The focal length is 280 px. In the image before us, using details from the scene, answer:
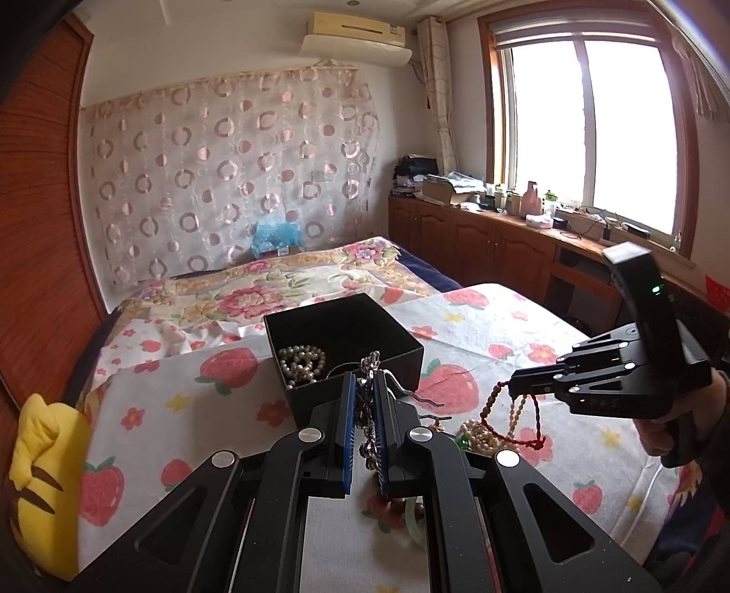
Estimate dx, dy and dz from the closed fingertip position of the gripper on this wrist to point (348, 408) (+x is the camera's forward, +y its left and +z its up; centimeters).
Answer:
(-3.4, 0.6, 0.0)

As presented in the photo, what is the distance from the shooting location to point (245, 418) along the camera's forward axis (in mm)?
245

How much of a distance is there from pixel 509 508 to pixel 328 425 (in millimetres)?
63

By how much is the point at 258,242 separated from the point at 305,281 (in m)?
0.982

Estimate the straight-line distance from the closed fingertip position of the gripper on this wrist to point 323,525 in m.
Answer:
0.126

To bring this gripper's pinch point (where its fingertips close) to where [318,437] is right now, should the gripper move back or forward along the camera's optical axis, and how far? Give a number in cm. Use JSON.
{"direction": "back", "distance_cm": 5.3}

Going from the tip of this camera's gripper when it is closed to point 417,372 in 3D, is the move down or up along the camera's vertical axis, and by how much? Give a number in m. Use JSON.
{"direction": "down", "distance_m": 0.025}

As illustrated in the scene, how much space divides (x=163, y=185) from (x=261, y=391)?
1.977 metres

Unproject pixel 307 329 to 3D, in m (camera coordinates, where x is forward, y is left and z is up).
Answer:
(0.331, 0.068, -0.023)

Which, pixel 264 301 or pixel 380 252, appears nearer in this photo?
pixel 264 301

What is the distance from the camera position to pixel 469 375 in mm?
298

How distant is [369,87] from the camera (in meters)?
1.753

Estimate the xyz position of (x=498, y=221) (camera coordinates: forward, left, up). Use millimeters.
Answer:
(1384, -747, 493)

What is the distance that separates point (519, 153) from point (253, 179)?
1976 millimetres

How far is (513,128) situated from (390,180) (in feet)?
3.715

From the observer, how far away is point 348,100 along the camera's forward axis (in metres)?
1.734

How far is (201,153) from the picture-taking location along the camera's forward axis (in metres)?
1.475

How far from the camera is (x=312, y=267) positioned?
1340 millimetres

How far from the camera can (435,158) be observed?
6.684 ft

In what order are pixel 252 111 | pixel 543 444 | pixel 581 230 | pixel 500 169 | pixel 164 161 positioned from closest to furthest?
pixel 543 444, pixel 581 230, pixel 164 161, pixel 252 111, pixel 500 169

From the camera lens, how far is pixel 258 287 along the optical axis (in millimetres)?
1179

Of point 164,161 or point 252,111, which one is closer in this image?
point 164,161

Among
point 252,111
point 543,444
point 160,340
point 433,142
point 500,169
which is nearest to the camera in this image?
point 543,444

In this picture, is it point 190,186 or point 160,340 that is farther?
point 190,186

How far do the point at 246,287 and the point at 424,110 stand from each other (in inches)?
85.55

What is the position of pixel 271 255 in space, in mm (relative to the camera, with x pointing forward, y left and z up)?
(1863, 653, 383)

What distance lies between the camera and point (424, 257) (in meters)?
2.065
